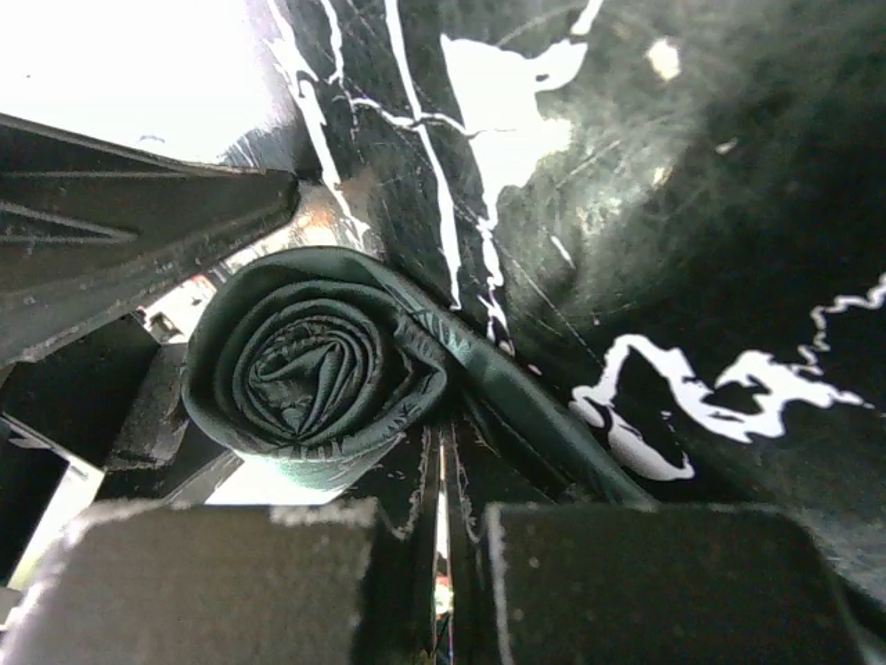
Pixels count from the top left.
Should the jaws be shifted right to match up with the green fabric at <321, 353>? No
